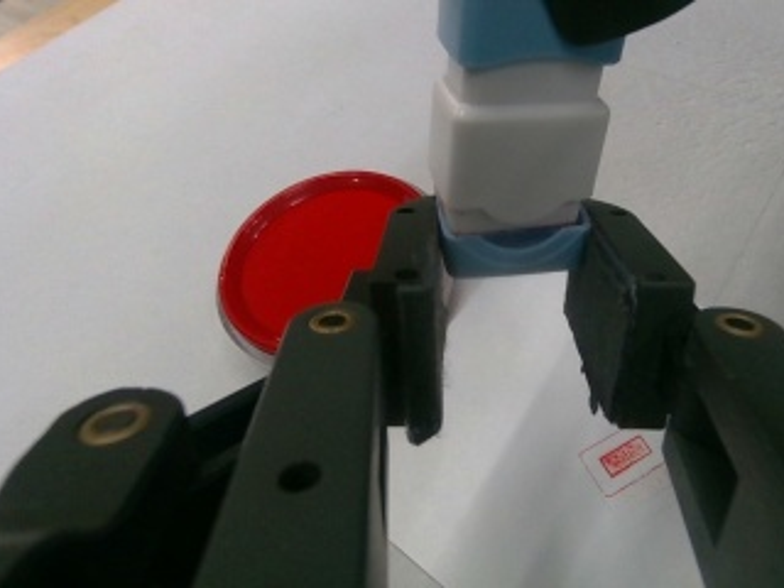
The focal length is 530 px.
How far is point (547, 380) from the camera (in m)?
0.159
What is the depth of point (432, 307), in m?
0.080
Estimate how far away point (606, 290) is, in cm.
8.8
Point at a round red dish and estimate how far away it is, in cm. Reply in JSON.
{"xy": [307, 238], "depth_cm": 18.6}
